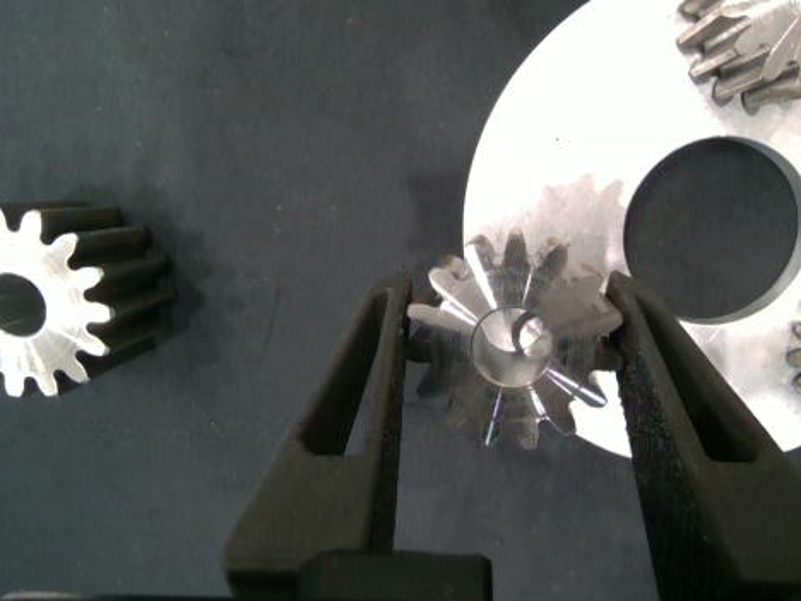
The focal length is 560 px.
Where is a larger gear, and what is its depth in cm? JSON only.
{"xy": [47, 290], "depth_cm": 13.7}
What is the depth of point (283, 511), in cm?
6.9
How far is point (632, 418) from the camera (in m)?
0.10
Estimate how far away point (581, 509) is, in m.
0.18
